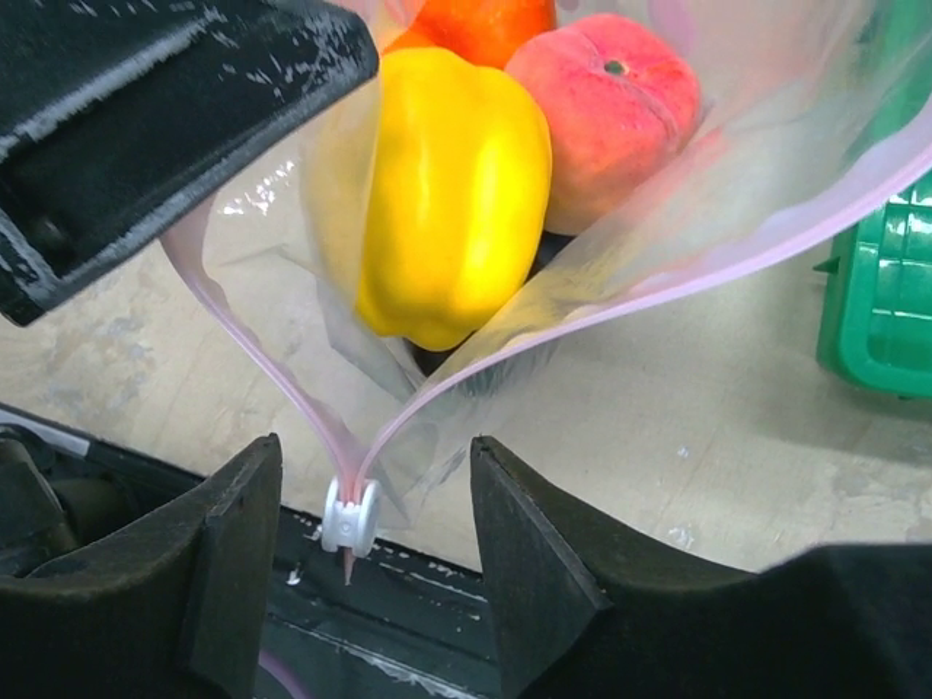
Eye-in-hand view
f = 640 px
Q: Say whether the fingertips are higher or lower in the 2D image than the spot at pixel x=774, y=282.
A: lower
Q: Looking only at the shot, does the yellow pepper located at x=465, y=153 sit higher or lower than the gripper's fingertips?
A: higher
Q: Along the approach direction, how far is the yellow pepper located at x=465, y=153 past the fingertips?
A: 8.0 cm
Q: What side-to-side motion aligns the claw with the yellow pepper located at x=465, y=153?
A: right: 2.5 cm
